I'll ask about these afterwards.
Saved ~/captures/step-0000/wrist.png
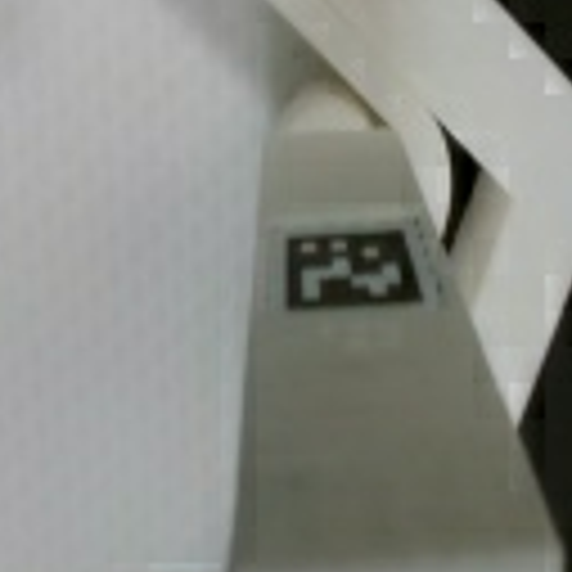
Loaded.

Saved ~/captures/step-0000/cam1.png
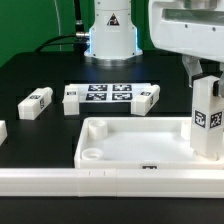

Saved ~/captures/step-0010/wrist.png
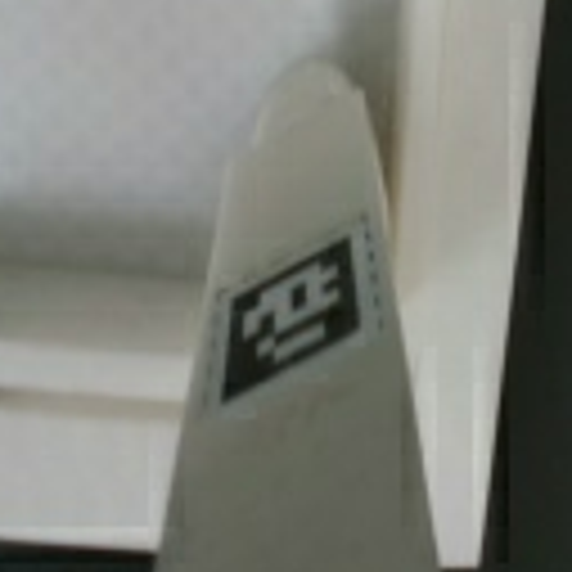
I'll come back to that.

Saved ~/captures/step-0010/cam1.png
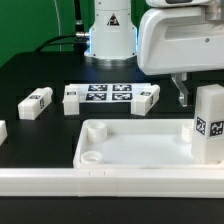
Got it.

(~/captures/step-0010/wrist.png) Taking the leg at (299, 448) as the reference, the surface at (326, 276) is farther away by 2 cm.
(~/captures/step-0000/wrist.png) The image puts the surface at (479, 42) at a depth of 16 cm.
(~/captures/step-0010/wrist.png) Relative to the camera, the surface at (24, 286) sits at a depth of 19 cm.
